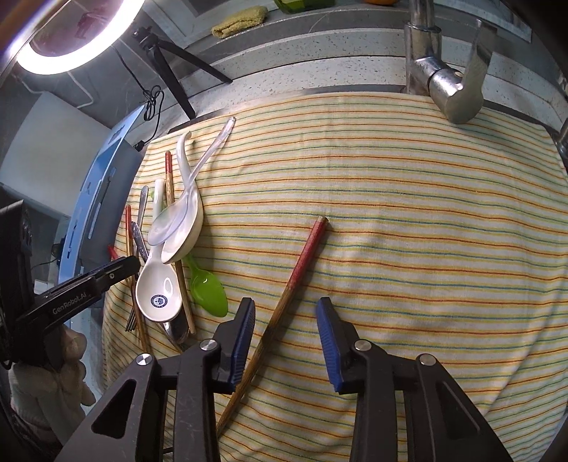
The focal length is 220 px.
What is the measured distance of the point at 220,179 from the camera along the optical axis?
18.5 centimetres

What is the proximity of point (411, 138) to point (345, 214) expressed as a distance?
0.269 feet

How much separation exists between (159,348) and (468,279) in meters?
0.244

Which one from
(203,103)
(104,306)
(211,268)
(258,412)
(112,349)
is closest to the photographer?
(258,412)

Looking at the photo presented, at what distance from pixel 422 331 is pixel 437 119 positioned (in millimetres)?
162

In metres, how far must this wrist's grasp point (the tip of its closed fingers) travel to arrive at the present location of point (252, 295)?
0.027

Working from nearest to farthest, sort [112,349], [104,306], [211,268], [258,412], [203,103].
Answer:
[258,412] < [211,268] < [112,349] < [104,306] < [203,103]

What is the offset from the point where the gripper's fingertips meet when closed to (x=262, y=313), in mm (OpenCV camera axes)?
(-16, 6, 7)

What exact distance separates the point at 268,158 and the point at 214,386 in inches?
6.40

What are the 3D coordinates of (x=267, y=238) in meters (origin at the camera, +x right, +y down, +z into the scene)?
(-0.013, -0.006, 0.150)

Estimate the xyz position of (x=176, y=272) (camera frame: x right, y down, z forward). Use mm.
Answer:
(-90, 21, 165)

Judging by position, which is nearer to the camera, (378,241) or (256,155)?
(378,241)

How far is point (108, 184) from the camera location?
221 millimetres

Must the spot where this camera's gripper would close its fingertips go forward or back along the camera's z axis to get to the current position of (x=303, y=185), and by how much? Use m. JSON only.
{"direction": "forward", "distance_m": 0.022}

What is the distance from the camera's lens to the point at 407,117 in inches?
5.34

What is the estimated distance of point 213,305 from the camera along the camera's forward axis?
0.493 ft

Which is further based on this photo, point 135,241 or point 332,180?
point 135,241

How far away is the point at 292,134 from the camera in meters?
0.169

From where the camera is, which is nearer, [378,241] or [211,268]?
[378,241]

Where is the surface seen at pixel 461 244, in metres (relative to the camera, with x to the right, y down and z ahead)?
(0.106, -0.002, 0.101)

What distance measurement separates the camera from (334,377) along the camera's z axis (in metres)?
0.068

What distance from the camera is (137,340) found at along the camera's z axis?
6.79 inches

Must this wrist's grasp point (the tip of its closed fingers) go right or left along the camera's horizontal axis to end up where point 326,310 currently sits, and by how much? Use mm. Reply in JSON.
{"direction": "right", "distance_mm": 19}

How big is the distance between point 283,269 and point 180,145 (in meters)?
0.172

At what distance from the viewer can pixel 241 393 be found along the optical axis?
0.402 feet

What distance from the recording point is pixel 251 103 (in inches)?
10.13

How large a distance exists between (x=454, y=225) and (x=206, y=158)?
21.2 cm
